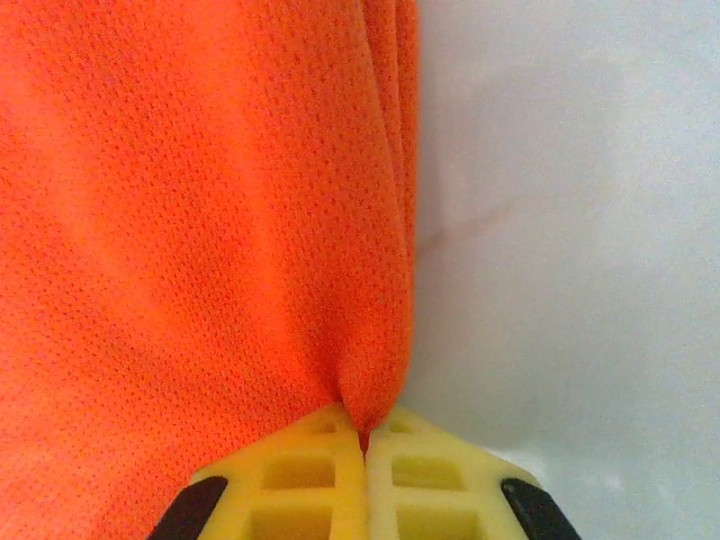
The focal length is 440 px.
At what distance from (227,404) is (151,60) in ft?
0.249

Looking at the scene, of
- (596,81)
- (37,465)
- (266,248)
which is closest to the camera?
(596,81)

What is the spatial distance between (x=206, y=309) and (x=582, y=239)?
0.078 meters

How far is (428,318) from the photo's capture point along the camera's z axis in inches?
3.49

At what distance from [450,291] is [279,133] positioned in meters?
0.044

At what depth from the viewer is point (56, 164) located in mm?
99

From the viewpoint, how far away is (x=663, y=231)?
0.072 meters

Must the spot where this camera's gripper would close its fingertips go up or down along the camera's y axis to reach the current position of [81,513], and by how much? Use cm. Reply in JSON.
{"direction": "down", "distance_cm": 2.9}

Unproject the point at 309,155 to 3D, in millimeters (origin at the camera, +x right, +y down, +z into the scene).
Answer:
(-9, -21, 80)

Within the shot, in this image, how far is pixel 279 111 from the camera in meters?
0.079

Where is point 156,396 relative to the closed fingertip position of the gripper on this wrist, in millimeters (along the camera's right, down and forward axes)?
(-50, -3, 12)

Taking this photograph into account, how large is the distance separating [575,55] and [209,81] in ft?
0.213

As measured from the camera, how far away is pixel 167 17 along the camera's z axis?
84mm

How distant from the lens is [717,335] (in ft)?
0.240

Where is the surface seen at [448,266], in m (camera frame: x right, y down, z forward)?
(0.017, -0.001, 0.084)

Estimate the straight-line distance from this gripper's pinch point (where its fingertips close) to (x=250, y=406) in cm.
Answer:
2.7

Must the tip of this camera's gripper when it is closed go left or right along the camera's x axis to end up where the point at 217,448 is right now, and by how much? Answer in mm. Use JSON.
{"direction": "left", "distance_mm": 35}

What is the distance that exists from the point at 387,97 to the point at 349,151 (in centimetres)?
1.3

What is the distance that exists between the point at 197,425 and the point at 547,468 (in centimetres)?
7.9

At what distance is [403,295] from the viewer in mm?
84

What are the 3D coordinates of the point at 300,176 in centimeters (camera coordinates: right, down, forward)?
(-1.0, -1.7, 8.1)

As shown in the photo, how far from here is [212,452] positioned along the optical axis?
106 millimetres

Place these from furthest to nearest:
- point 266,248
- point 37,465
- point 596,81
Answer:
point 37,465 → point 266,248 → point 596,81

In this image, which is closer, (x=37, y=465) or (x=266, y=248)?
(x=266, y=248)

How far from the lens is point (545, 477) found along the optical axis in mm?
90

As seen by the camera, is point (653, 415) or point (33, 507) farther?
point (33, 507)

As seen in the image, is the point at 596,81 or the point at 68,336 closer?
the point at 596,81
